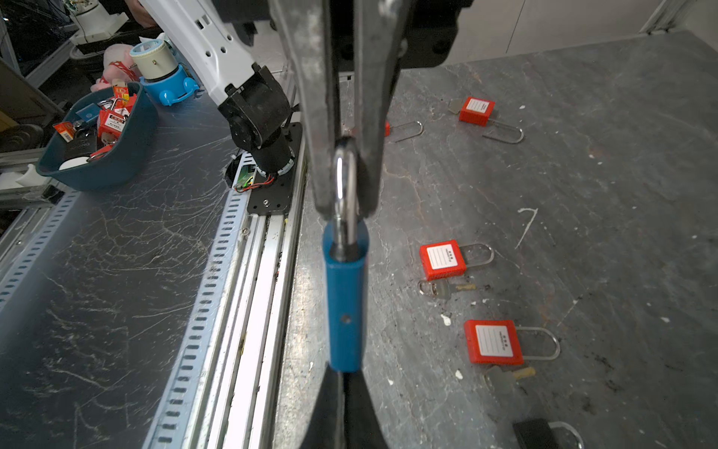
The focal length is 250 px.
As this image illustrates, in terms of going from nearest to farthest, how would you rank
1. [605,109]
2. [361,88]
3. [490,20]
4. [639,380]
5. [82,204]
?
[361,88]
[639,380]
[605,109]
[82,204]
[490,20]

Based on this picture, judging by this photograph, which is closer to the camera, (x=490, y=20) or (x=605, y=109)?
(x=605, y=109)

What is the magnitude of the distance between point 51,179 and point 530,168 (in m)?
0.887

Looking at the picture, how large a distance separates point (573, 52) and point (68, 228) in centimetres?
100.2

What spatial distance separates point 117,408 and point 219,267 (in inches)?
7.26

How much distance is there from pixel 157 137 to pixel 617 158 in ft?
2.740

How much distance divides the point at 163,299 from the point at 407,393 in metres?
0.345

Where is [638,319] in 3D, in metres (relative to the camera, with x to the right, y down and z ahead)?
(0.310, 0.094, 0.265)

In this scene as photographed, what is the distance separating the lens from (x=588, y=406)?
0.239 m

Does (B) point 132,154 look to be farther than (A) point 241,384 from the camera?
Yes

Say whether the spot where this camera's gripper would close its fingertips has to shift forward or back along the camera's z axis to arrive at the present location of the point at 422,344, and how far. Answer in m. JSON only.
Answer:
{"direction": "forward", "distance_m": 0.191}

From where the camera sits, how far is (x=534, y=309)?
28.4 centimetres

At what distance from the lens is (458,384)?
26.2 centimetres

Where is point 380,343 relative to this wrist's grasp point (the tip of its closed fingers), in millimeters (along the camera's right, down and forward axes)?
(44, 79, 198)

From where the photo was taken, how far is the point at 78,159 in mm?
469

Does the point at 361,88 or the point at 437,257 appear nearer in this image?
the point at 361,88

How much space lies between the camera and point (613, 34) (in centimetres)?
54.5

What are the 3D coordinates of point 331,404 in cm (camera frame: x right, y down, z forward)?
(-0.3, 4.7, 7.0)

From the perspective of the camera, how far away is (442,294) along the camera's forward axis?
0.306 m

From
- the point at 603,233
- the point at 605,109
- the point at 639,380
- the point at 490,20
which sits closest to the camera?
the point at 639,380

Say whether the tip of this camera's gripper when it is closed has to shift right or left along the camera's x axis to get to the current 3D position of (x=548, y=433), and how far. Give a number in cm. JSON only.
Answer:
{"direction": "right", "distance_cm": 5.2}

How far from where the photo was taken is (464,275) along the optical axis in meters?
0.315

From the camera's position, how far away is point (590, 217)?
0.325 meters

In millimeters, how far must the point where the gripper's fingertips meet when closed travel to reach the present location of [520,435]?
60

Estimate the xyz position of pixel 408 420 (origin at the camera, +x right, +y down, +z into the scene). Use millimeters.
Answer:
(66, 185, 254)

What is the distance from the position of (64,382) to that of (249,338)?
24.9 cm

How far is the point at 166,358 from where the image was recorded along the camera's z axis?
321mm
